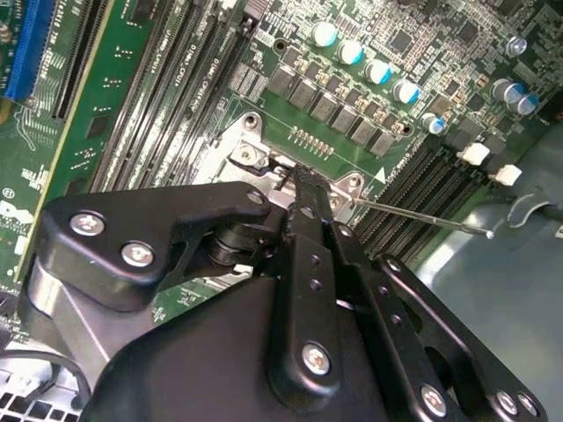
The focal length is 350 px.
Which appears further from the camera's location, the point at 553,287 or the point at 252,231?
the point at 553,287

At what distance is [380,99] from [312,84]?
0.102 feet

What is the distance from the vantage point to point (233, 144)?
0.154 metres

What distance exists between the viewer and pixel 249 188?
0.116 meters

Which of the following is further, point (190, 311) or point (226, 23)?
point (226, 23)

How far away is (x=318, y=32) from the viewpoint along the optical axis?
5.11 inches

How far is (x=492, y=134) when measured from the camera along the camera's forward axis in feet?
0.505

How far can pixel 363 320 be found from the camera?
0.086 meters

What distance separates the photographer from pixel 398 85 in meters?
0.143

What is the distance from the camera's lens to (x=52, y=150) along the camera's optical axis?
0.154 m

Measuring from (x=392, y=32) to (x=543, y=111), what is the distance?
0.079 m

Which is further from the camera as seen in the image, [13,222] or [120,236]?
[13,222]

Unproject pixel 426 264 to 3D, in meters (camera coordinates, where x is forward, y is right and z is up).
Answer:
(0.190, 0.080, -0.030)

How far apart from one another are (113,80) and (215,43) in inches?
1.59

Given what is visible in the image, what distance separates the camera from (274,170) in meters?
0.158

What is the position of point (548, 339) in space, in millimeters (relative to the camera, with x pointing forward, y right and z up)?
(125, 97, -47)

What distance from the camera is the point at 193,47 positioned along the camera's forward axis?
13.4 cm

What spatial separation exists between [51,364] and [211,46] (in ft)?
0.759

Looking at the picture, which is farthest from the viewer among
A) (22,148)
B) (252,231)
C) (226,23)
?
(22,148)

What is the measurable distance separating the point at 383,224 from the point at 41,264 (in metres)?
0.148

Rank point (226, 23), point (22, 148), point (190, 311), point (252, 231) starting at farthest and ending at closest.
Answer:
point (22, 148) → point (226, 23) → point (252, 231) → point (190, 311)

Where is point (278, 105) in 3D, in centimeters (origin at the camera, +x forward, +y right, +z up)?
(14.8, -0.1, 4.4)

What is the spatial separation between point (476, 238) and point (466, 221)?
0.010m
